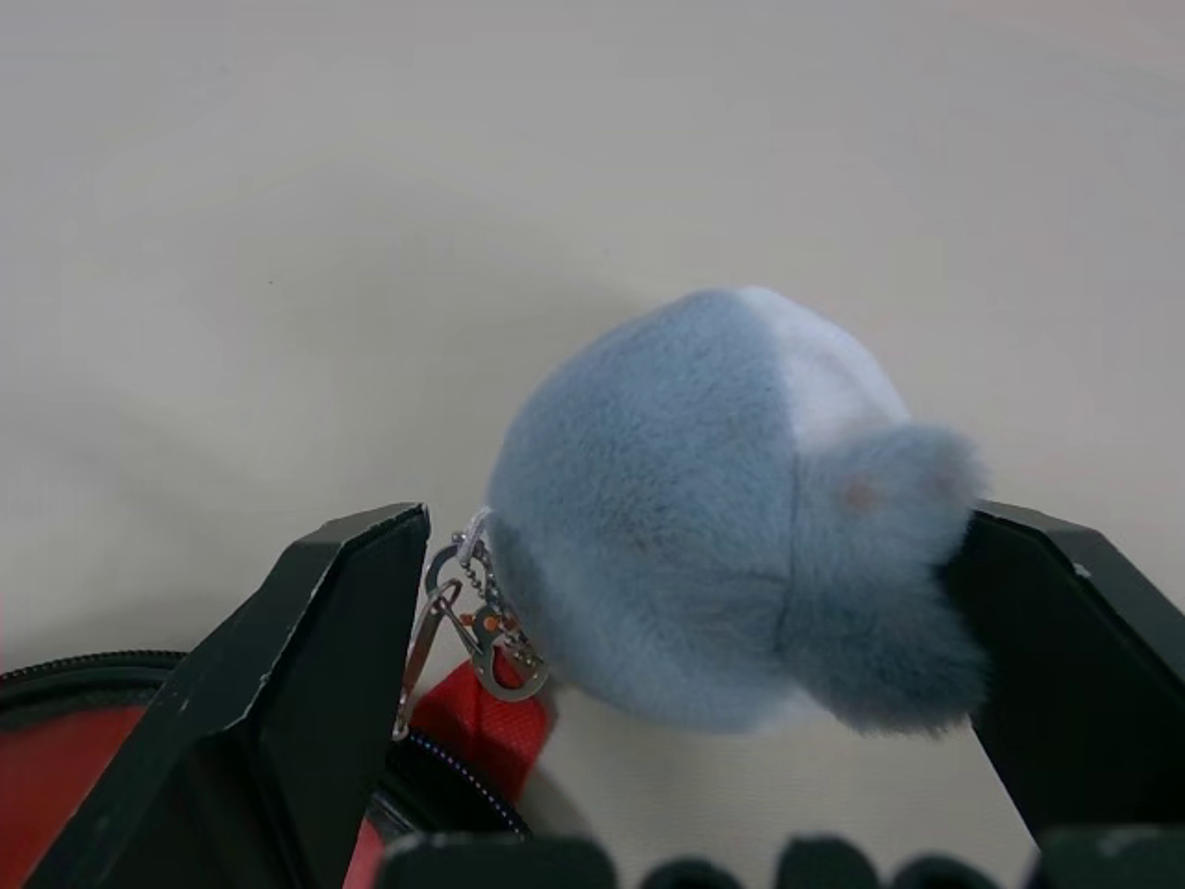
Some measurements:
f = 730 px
### How broad is the grey plush charm at (721,508)?
2.4 in.

